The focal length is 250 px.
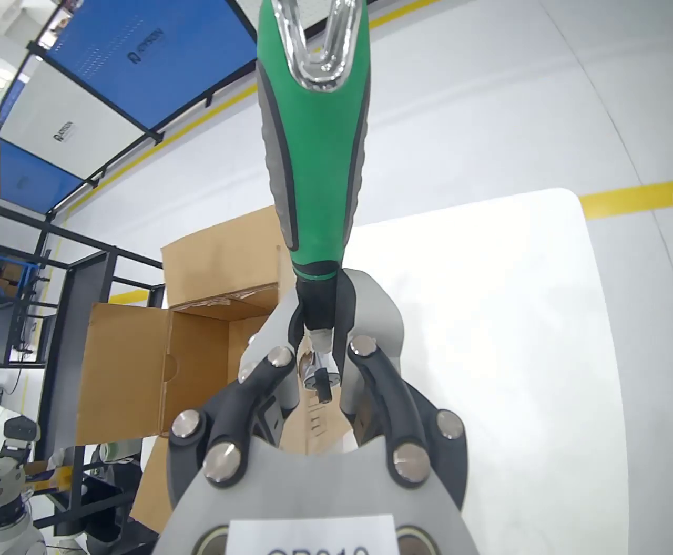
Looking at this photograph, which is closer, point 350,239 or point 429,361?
point 429,361

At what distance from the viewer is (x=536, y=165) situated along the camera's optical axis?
97.7cm

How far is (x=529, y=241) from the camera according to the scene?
0.381 m

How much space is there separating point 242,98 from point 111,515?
284.1 centimetres

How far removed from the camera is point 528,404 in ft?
1.100

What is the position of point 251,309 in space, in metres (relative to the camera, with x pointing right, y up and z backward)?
(-0.150, -0.070, -0.513)

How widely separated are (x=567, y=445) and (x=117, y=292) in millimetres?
2747

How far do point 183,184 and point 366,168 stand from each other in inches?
63.53

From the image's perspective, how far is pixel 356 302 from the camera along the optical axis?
93 mm

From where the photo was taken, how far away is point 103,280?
0.762 meters

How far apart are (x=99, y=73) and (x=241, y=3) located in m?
1.307

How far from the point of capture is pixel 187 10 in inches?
62.38

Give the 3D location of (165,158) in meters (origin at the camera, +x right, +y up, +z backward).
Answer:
(-1.519, 1.119, -2.351)

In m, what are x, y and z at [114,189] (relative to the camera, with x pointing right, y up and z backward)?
(-2.278, 0.936, -2.654)

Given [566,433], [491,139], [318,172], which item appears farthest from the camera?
[491,139]

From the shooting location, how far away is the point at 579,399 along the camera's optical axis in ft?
1.018

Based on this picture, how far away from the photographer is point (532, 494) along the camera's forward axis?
0.307 meters

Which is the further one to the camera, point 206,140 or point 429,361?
point 206,140

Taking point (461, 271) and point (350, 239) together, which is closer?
point (461, 271)

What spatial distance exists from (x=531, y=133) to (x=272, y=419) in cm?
145.9

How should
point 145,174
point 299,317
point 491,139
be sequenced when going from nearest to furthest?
point 299,317 < point 491,139 < point 145,174

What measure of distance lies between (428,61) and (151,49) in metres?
2.031

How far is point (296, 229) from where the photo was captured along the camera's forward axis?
0.289ft
